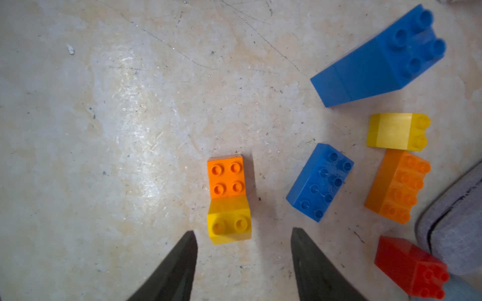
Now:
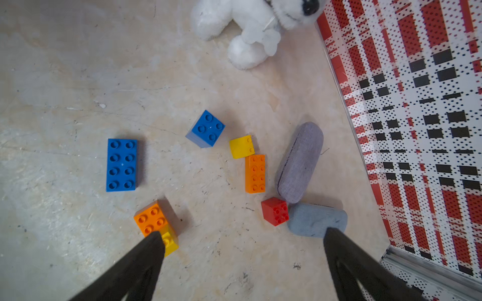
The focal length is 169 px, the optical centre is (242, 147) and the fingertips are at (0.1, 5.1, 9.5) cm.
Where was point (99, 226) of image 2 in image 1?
[164, 153]
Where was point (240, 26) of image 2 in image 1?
out of view
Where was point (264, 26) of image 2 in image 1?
out of view
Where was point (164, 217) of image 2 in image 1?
[244, 182]
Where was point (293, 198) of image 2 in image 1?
[460, 266]
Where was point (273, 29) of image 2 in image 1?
out of view
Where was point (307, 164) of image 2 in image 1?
out of view
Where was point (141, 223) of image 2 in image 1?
[213, 175]
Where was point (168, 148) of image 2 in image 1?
[280, 87]
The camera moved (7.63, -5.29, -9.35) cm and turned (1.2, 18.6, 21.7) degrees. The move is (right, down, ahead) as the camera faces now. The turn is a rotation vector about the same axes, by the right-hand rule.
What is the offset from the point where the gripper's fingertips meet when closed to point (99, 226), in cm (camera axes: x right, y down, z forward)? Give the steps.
In image 1: (164, 153)
Lens distortion: small, but non-square pixels can throw off triangulation
Estimated depth ≈ 22.4 cm
Right of the camera ≈ -19.0 cm
Down from the camera ≈ 9.7 cm
Offset = (right, down, depth) - fingertips = (-19.0, 9.7, 22.4) - (0.1, 5.1, 9.5) = (-19.1, 4.6, 12.9) cm
Would closing now pinch that exact spot? no
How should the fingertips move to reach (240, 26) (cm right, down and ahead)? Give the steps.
In image 1: out of view, so can't triangulate
Estimated depth ≈ 25.0 cm
Right of the camera ≈ -0.2 cm
Down from the camera ≈ -16.7 cm
Offset = (right, down, depth) - fingertips = (-0.2, -16.7, 25.0) - (0.1, 5.1, 9.5) = (-0.3, -21.8, 15.5) cm
Would closing now pinch that exact spot? no
